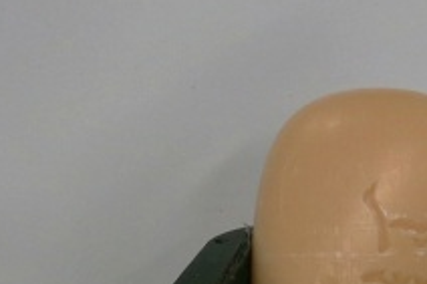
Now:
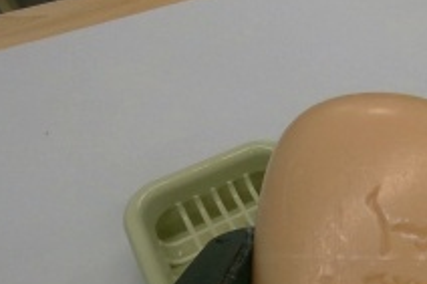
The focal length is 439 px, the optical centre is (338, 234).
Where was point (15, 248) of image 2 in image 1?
out of view
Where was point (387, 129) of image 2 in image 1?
moved
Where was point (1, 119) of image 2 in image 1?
out of view
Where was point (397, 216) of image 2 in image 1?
moved
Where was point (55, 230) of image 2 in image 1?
out of view
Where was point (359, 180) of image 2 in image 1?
moved
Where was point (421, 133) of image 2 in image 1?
moved
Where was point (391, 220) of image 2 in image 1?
moved
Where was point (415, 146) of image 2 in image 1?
moved
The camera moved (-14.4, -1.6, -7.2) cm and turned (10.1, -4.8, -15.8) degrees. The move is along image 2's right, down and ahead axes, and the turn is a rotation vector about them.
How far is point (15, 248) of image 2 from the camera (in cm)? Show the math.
In image 1: out of view, so can't triangulate
Depth by eye ≈ 21.8 cm
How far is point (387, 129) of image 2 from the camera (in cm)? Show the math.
In image 1: it moved, so can't triangulate
Depth by eye ≈ 8.7 cm
